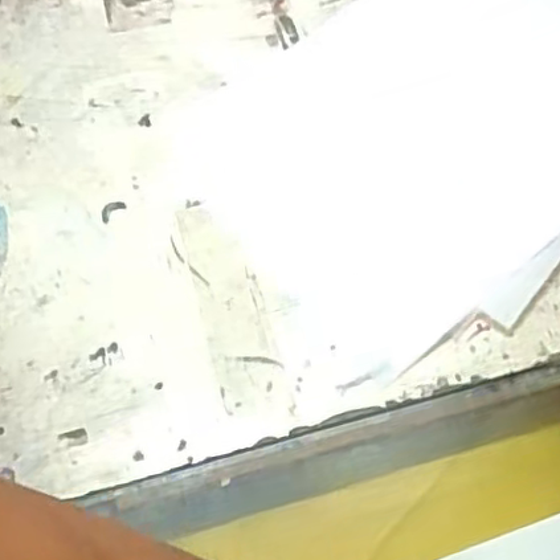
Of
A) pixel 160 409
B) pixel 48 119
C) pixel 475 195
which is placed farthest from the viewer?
pixel 48 119

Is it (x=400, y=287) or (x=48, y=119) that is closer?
(x=400, y=287)

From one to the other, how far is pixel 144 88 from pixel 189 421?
0.29 m

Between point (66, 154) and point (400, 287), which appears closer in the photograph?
point (400, 287)

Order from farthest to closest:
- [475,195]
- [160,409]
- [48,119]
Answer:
1. [48,119]
2. [475,195]
3. [160,409]

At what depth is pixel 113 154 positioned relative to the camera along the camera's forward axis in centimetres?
62.5

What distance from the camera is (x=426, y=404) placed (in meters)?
0.52

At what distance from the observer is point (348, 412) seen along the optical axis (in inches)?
20.29

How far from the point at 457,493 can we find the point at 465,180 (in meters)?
0.23

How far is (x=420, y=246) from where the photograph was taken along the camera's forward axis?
1.873ft

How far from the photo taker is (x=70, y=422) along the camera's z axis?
1.697ft

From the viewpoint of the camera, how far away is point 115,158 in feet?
2.04

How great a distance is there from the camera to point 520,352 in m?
0.53

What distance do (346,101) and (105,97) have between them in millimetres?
196

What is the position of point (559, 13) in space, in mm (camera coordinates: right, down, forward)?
(224, -214, 614)

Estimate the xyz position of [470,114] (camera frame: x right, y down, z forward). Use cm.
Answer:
(15.2, -13.2, 61.5)

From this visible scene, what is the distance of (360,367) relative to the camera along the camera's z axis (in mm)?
528

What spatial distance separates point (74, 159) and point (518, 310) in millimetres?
355

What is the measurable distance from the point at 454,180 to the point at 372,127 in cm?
8.3

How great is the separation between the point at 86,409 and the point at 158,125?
0.24 metres

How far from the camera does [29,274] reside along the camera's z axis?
0.58 meters

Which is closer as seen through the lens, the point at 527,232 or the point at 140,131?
the point at 527,232

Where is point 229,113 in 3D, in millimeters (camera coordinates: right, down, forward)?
(-40, -136, 645)
